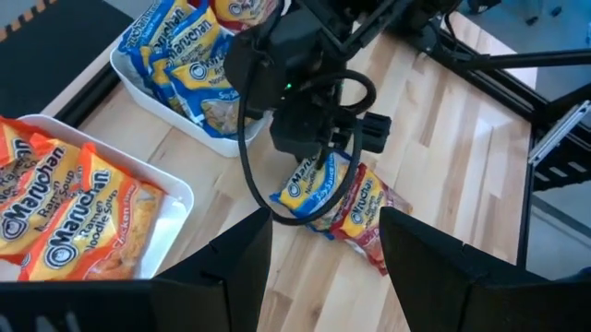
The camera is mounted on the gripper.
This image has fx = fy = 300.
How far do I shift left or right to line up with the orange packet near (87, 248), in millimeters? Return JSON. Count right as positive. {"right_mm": -210}
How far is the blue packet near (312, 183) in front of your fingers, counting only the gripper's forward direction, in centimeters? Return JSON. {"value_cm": 28.5}
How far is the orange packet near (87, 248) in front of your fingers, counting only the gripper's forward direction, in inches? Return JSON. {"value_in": 5.5}
